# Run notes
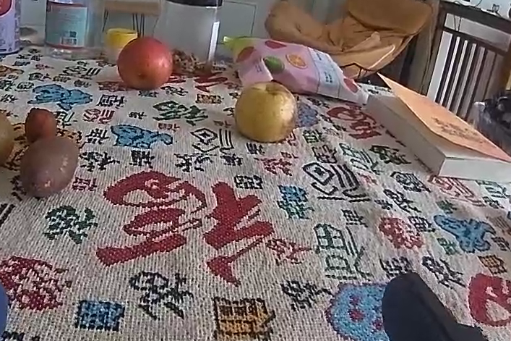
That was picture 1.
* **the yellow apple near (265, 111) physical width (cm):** 6.3
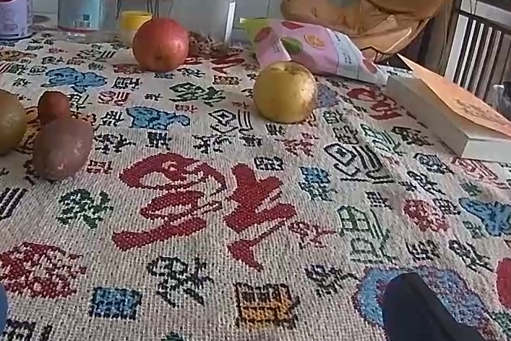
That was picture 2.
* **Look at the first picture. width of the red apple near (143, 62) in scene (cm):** 6.9
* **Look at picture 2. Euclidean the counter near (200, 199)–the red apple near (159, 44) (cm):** 26.3
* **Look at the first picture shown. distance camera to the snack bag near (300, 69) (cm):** 60.3
